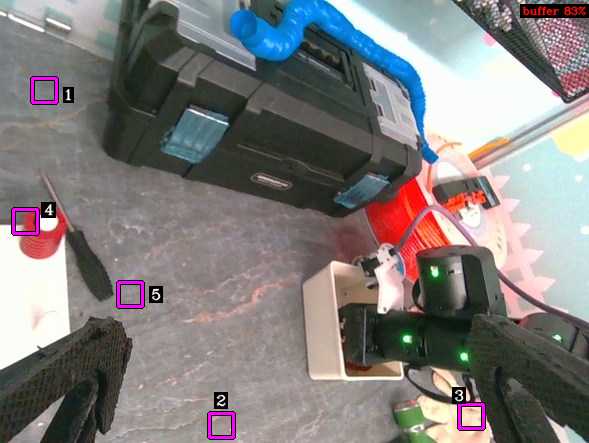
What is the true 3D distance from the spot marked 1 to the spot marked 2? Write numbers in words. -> forty-three centimetres
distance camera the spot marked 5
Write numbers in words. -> thirty-eight centimetres
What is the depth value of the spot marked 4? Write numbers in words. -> twenty-nine centimetres
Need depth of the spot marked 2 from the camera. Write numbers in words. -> thirty-eight centimetres
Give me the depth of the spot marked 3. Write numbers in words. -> sixty-three centimetres
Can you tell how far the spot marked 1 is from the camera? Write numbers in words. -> forty-one centimetres
